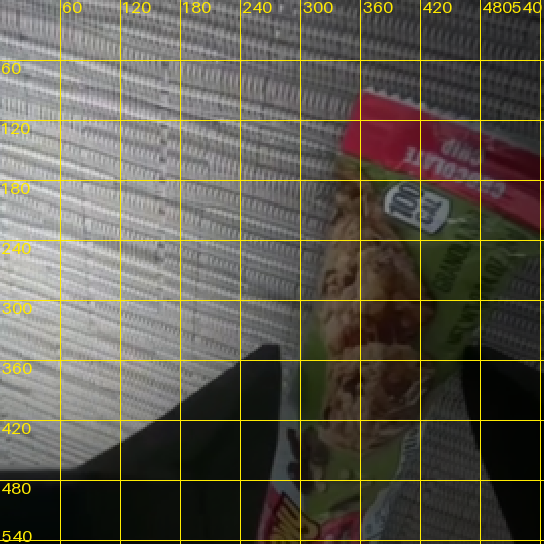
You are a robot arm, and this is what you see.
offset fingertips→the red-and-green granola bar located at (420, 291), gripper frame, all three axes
Right 0.005 meters, then up 0.023 meters, then back 0.017 meters.
